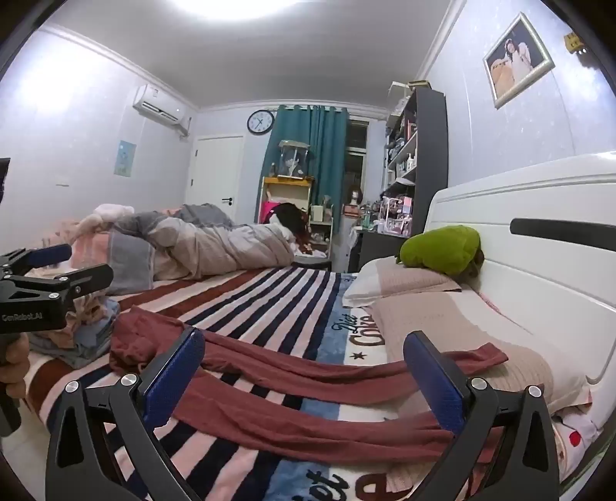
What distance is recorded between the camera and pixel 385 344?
1.841 feet

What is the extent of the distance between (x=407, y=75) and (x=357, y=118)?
1106mm

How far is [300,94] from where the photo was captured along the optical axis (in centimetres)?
275.3

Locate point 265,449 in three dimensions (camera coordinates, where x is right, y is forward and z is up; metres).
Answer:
(-0.050, 0.241, -0.251)

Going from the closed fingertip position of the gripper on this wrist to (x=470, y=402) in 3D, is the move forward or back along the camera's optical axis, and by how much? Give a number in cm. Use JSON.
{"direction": "back", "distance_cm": 7.3}

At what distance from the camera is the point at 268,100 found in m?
2.946

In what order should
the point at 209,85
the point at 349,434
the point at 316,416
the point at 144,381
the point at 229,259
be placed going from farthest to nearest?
the point at 209,85, the point at 229,259, the point at 316,416, the point at 349,434, the point at 144,381

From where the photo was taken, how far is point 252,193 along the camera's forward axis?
10.683ft

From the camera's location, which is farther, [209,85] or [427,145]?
[209,85]

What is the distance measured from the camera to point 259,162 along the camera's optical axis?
10.417ft

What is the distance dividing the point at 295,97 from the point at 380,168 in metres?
1.614

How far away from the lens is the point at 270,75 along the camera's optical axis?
2291 millimetres

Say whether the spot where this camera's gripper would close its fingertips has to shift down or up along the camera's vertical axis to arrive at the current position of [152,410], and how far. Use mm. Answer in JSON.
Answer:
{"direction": "down", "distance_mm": 18}

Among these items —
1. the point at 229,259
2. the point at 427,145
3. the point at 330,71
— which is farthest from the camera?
the point at 330,71

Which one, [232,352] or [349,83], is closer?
[232,352]

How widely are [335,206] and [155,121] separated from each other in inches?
108.06

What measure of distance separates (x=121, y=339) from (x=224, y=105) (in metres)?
3.917

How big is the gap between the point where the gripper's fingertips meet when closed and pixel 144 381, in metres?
0.088

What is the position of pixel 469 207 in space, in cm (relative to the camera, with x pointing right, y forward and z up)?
(78.8, 88.8, 25.7)

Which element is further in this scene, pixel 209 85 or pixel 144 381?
pixel 209 85

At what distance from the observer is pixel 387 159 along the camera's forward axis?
2584 millimetres

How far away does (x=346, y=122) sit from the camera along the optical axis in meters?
2.825

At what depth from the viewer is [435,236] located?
0.828m

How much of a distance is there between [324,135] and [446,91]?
1872mm

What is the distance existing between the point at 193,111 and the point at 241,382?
4094 millimetres

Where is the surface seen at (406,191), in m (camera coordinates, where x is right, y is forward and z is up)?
(1.069, 2.191, 0.719)

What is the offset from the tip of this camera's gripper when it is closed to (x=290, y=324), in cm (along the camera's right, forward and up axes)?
(-3.5, 56.2, -15.0)
